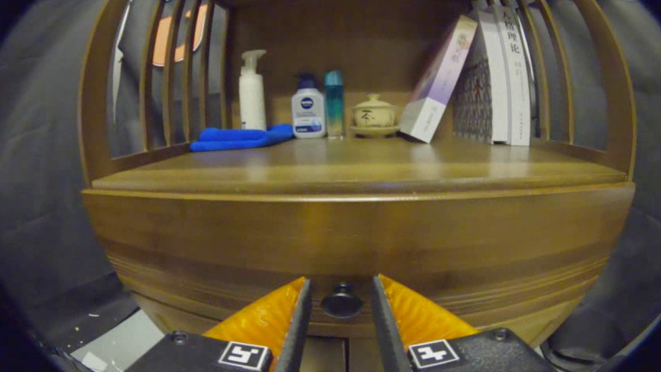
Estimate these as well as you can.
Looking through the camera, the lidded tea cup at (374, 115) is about 387 millimetres away.
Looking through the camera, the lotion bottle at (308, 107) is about 439 millimetres away.
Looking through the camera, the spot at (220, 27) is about 406 millimetres away.
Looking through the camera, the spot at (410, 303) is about 104 millimetres away.
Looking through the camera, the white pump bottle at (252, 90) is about 406 millimetres away.
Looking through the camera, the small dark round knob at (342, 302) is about 127 millimetres away.
